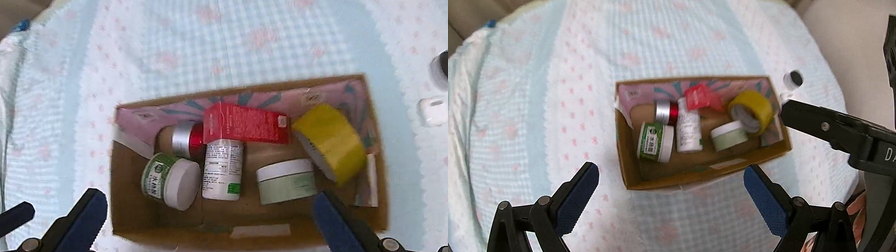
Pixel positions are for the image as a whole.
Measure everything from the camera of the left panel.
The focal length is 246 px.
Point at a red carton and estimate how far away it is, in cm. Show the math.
Position in the image: (245, 123)
Edges: (246, 106), (246, 142)
Apparent span = 142 - 106 = 36 px
Actual span ≈ 4.0 cm
Depth = focal length · actual span / apparent span = 246 · 4.0 / 36 = 27.3 cm
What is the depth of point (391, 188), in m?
0.254
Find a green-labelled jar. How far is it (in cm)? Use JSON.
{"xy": [170, 180], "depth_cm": 29.6}
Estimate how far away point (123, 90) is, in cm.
43.5
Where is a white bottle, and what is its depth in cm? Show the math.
Position in the image: (222, 168)
Edges: (203, 167), (242, 171)
Apparent span = √((242 - 203)² + (171 - 167)²) = 39 px
Actual span ≈ 4.9 cm
Depth = focal length · actual span / apparent span = 246 · 4.9 / 39 = 30.9 cm
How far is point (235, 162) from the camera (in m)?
0.301
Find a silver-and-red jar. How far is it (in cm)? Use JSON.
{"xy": [186, 138], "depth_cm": 32.1}
